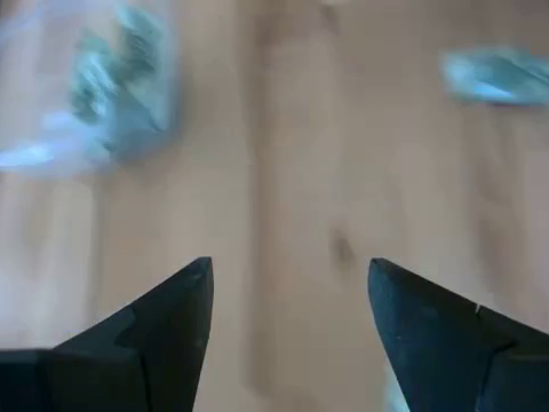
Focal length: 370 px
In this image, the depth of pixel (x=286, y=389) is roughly 173 mm.
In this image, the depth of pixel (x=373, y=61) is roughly 215 mm.
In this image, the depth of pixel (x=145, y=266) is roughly 207 mm.
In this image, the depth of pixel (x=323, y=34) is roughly 228 mm.
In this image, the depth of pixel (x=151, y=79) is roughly 197 mm.
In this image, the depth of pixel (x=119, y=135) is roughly 203 mm.
